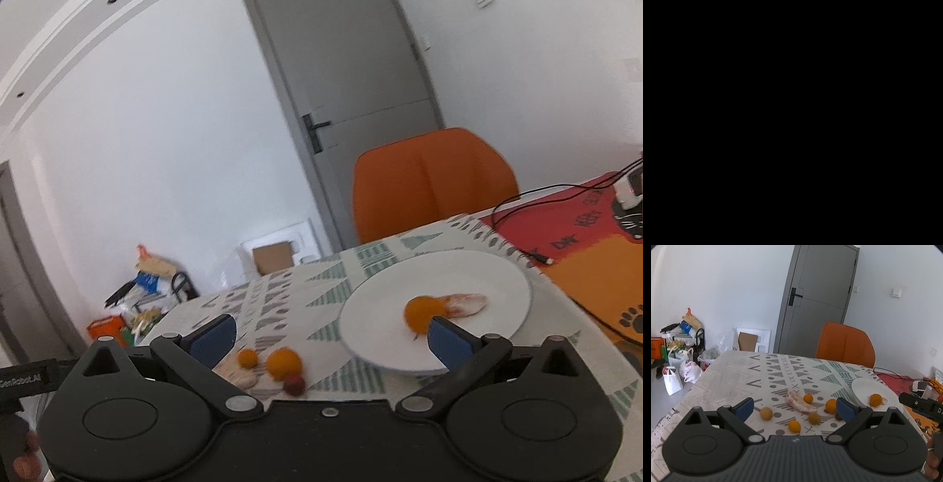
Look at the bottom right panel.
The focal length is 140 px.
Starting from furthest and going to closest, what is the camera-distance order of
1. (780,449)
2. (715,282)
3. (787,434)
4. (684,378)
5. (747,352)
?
(715,282), (684,378), (747,352), (787,434), (780,449)

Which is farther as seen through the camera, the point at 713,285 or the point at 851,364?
the point at 713,285

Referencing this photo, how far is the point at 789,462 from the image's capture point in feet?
0.145

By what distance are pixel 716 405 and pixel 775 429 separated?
0.456ft

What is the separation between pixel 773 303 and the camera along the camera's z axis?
59.12 inches

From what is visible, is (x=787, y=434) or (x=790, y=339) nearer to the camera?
(x=787, y=434)

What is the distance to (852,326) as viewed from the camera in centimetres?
155.0

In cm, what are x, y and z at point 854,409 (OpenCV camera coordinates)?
(4.8, 3.5, 10.1)

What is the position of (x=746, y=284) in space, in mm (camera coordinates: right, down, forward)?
(-594, -982, 1322)

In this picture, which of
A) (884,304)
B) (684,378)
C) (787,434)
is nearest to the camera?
(787,434)

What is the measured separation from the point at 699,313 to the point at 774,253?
1.202m

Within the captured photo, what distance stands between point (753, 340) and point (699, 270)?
4.202 feet

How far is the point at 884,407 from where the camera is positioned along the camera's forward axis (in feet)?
1.177

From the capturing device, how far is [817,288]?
1.481 m

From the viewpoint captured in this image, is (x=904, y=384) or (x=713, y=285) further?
(x=713, y=285)

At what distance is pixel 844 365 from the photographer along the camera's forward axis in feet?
1.992

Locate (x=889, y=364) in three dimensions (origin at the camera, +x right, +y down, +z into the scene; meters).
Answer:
(0.806, -0.027, 0.969)

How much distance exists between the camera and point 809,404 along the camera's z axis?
1.090 ft

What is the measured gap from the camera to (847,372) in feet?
1.743

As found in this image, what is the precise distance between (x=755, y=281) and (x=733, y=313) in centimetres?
46.4

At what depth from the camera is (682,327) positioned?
1170 millimetres

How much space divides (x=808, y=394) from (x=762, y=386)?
0.124m

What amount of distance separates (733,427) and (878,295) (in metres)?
1.543
